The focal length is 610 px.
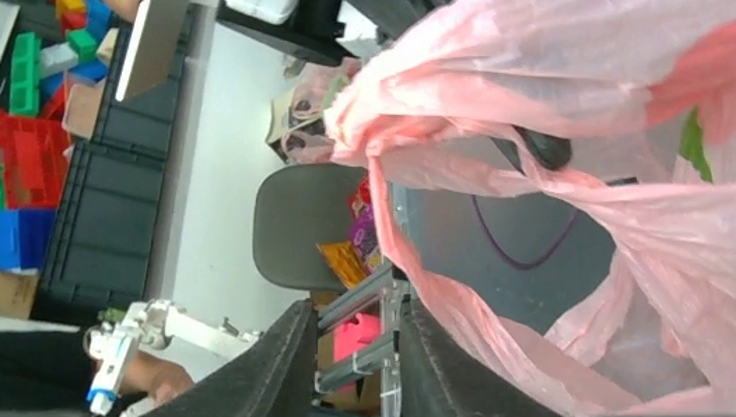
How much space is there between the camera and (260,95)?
2.768 m

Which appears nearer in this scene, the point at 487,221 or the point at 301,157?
the point at 487,221

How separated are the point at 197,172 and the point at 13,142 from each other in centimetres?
66.6

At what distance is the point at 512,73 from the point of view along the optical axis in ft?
0.493

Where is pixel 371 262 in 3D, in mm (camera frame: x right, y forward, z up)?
(8, 1434, -128)

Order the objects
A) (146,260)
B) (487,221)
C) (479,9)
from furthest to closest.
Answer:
(146,260) > (487,221) > (479,9)

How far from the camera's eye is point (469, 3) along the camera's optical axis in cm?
15.1

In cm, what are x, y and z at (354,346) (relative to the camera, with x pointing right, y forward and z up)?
(-2.2, 99.6, -22.8)

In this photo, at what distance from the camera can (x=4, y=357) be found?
1104 millimetres

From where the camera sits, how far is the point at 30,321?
1.940 metres

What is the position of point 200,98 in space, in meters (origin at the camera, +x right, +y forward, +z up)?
(-0.716, 2.609, 0.469)

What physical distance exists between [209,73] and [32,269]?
3.775 feet

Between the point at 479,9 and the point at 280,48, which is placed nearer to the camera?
the point at 479,9

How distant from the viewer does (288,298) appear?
240.7 centimetres

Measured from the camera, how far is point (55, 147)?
2.253 m

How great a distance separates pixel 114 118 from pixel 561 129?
96.70 inches

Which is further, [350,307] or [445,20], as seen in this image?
[350,307]

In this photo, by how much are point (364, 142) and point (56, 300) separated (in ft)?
6.962

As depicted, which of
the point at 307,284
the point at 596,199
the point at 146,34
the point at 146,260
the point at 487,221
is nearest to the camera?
the point at 596,199

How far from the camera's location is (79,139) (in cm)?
225.8

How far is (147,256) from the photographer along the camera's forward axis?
218.0cm

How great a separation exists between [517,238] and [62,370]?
2.924 feet

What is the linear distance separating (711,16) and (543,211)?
0.525 m
